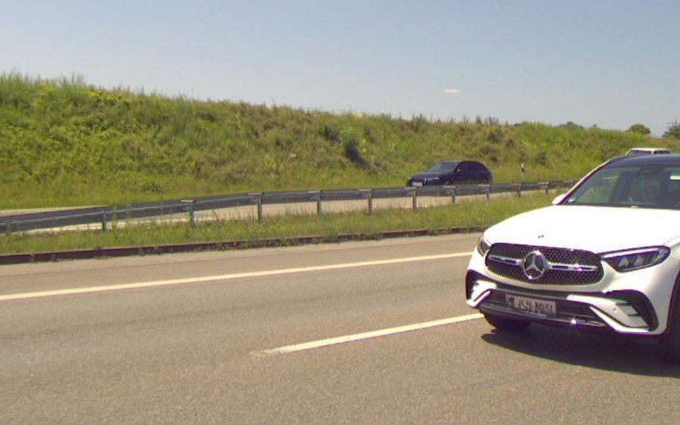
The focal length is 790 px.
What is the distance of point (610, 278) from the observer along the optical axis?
20.3 feet

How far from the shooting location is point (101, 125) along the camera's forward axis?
104 ft

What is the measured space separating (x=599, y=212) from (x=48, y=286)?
649cm

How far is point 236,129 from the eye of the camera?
36.8m

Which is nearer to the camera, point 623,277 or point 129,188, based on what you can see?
point 623,277

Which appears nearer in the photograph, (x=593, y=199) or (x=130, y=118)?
(x=593, y=199)

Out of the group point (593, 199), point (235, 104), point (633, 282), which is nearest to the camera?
point (633, 282)

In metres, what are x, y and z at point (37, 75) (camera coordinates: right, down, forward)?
(-12.33, -5.36, 31.81)

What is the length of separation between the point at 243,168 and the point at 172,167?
11.3 feet

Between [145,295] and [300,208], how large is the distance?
15431mm

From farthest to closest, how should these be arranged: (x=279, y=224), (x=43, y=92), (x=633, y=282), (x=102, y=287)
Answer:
(x=43, y=92), (x=279, y=224), (x=102, y=287), (x=633, y=282)

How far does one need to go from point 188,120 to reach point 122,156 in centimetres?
507

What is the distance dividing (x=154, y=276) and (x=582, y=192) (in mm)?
5630

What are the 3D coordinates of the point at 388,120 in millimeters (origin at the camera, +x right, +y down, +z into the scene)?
(2915, -5359, 47530)

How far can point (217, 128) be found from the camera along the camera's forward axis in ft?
118

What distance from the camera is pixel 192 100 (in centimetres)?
3717

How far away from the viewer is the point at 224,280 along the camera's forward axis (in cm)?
1036

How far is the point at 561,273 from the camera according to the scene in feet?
21.2

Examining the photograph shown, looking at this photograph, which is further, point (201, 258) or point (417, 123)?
point (417, 123)

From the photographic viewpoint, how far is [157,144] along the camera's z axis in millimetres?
32037

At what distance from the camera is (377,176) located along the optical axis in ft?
130

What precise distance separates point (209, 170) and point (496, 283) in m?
26.1

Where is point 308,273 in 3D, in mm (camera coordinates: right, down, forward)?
(-435, 810, 11098)
